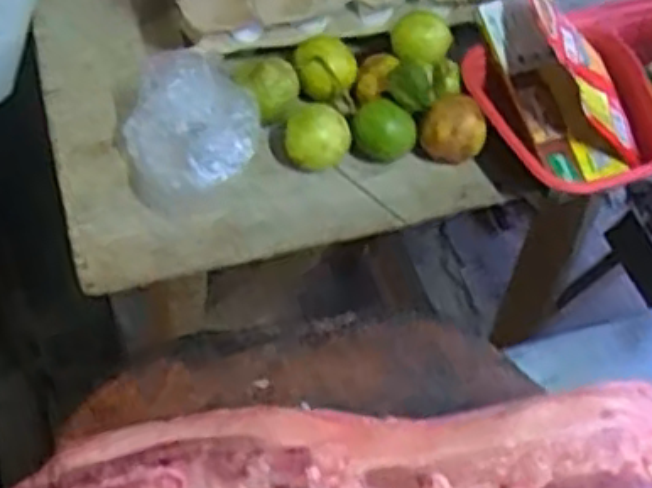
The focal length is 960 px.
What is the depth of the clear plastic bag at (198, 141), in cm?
62.8
